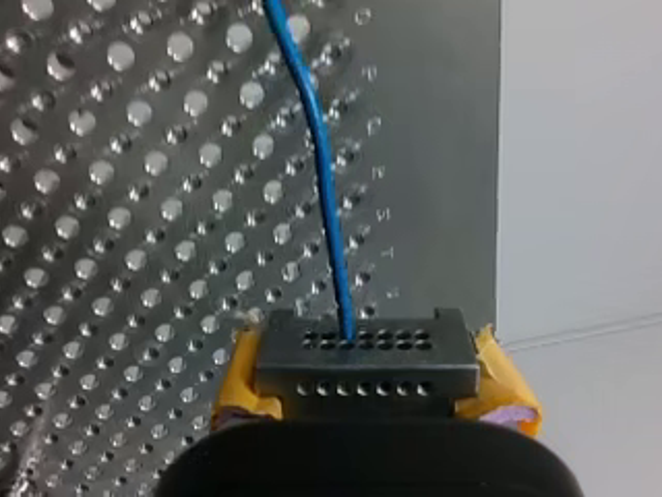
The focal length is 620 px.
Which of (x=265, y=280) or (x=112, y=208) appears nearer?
(x=112, y=208)

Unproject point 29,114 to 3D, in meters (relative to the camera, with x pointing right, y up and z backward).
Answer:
(-0.104, 0.046, -0.222)

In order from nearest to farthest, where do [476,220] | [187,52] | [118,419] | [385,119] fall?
[187,52], [385,119], [476,220], [118,419]

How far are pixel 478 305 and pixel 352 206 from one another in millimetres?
85

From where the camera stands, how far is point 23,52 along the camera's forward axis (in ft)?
0.692

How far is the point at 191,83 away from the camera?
0.730ft

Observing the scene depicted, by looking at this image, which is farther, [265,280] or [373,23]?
[265,280]

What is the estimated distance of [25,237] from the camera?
0.247 metres

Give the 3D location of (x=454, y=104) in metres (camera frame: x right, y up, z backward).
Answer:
(0.047, 0.055, -0.238)

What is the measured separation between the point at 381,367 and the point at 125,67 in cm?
15.5

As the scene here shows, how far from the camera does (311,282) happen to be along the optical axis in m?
0.274

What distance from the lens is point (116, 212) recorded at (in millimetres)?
246

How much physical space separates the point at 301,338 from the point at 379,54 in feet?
0.443

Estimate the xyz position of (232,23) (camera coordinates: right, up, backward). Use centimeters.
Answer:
(-3.3, 7.5, -21.3)

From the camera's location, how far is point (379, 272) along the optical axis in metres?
0.276

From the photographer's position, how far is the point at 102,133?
22.9cm

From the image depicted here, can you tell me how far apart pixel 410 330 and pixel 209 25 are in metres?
0.139

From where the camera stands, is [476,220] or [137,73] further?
[476,220]

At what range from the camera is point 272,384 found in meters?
0.115

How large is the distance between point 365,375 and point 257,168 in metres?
0.145

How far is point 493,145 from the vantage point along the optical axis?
0.249 m

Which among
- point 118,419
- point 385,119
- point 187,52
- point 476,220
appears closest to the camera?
point 187,52

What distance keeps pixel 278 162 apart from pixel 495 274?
0.376 feet
